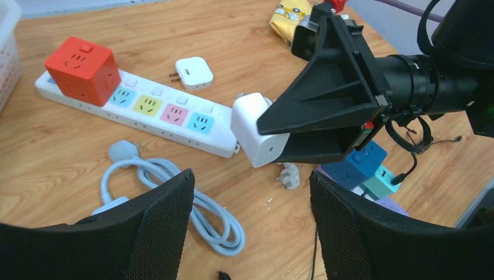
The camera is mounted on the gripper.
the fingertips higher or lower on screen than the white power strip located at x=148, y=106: lower
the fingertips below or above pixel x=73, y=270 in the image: above
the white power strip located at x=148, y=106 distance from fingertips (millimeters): 286
